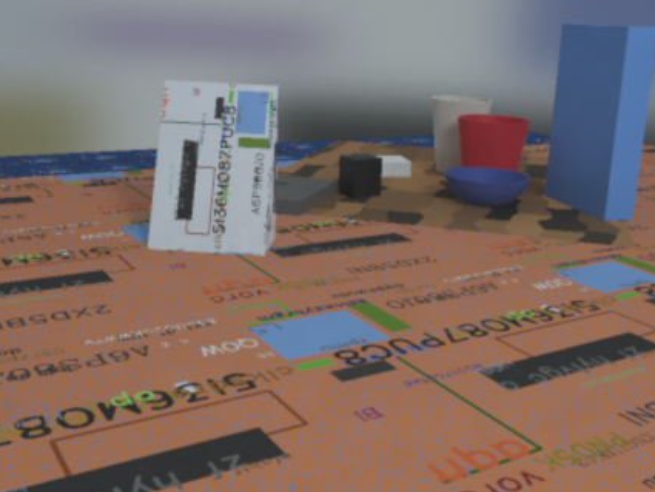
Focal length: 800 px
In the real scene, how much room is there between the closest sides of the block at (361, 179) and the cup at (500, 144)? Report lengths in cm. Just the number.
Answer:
13.0
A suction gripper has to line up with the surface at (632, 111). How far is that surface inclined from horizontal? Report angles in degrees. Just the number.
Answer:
90
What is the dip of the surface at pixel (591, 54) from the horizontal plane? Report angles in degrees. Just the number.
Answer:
90
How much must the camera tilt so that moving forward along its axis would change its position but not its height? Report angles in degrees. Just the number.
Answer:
16
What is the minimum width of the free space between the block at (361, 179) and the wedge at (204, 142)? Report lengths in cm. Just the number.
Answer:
19.0
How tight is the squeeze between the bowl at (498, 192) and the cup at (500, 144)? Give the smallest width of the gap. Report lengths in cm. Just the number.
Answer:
2.6
